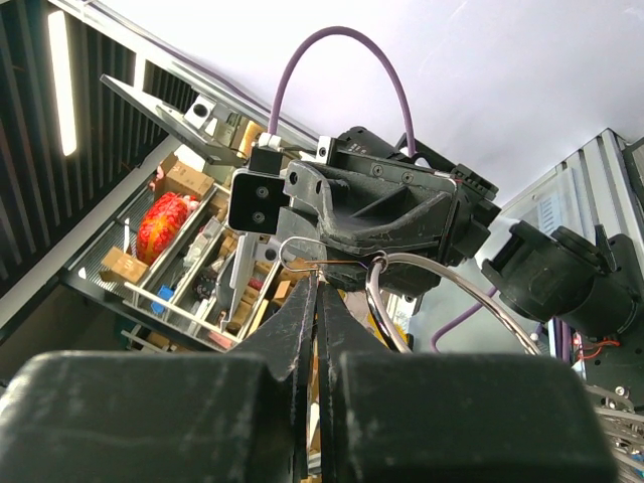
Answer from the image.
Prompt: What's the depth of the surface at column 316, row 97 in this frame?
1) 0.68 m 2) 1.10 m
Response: 1

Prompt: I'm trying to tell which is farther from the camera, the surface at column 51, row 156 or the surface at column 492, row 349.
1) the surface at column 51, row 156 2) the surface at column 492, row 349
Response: 1

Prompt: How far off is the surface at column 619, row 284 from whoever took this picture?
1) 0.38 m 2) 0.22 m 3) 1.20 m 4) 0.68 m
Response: 1

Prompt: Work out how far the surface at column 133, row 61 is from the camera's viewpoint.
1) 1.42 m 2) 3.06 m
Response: 2

